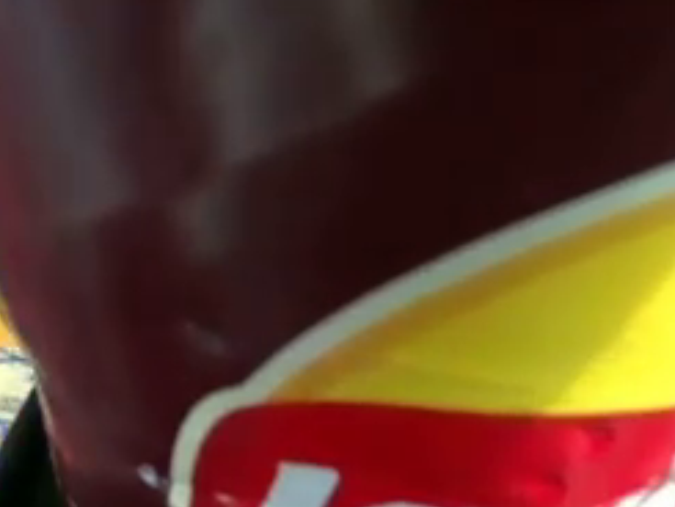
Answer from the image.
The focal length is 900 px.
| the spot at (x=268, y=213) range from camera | 1.7 inches |
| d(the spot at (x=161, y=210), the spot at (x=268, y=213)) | 0.2 inches |
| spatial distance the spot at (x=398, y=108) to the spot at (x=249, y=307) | 0.5 inches |
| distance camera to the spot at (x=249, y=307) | 1.8 inches |
